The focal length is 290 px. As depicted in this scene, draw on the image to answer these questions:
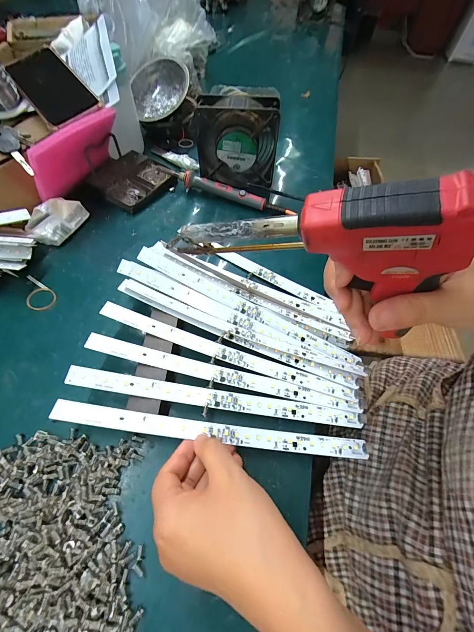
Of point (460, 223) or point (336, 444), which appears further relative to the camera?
point (336, 444)

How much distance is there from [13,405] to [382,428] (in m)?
0.38

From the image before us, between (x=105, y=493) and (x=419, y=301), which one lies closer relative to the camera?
(x=419, y=301)

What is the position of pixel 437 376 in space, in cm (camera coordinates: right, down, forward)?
(23.2, 6.9, 33.0)

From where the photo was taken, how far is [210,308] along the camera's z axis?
33.3 centimetres

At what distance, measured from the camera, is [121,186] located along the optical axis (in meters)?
0.47

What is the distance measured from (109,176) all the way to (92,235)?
11.7 cm

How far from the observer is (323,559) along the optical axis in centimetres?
30.4

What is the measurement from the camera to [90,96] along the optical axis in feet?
1.32

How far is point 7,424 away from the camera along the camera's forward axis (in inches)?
10.85

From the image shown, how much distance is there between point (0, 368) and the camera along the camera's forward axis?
30.6cm

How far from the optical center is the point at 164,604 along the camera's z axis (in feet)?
0.70

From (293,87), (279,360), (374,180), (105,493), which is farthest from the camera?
(374,180)

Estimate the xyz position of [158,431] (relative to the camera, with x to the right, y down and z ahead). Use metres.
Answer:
(-0.070, 0.104, 0.257)

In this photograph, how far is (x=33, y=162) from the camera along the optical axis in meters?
0.36

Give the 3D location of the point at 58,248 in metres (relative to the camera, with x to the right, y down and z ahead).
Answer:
(-0.255, -0.096, 0.408)

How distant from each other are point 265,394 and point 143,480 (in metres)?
0.13

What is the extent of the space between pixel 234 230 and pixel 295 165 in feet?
1.39

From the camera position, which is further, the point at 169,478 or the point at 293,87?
the point at 293,87

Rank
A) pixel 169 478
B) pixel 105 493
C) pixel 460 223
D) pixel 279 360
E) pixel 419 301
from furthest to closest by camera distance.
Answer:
pixel 279 360 → pixel 105 493 → pixel 169 478 → pixel 419 301 → pixel 460 223

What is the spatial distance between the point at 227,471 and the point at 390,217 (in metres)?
0.19

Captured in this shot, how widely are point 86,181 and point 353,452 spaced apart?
20.47 inches

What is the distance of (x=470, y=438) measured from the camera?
7.92 inches
